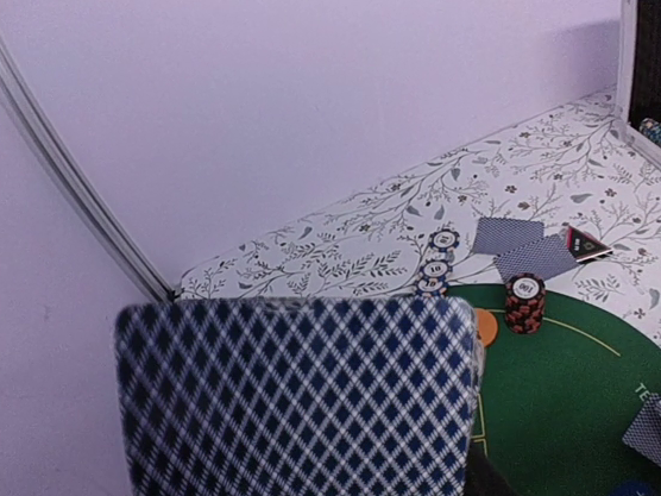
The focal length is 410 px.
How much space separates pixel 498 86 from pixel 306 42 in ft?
1.040

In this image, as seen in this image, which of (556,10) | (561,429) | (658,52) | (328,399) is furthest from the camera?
(556,10)

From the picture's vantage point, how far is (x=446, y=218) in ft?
1.706

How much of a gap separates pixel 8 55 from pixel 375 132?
52.6cm

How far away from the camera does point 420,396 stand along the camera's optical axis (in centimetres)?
6.2

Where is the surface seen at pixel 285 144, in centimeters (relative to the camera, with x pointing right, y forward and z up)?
(-6.2, 55.0, 14.4)

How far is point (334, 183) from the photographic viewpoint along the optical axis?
1.997ft

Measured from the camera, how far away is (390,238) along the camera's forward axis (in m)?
0.529

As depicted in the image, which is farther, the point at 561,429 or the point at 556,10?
the point at 556,10

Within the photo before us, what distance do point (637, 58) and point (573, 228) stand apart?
271 mm

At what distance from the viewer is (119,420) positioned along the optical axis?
40.4 cm

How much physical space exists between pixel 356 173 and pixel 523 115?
0.314 meters

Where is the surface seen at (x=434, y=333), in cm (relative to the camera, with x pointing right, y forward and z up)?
(1.7, 6.3, -1.4)

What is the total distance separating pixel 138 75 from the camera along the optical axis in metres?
0.438

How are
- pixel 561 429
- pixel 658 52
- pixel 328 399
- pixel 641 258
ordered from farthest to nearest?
pixel 658 52 > pixel 641 258 > pixel 561 429 > pixel 328 399

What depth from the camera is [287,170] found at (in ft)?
1.887

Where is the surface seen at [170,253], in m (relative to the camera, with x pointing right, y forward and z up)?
(-0.252, 0.607, -0.011)

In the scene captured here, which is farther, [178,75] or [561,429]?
[178,75]

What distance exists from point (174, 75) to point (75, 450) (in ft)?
1.452

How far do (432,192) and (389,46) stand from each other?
21.5 cm

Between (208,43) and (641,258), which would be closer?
(641,258)

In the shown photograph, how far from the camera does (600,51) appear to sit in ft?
1.868

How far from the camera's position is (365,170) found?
0.608 meters
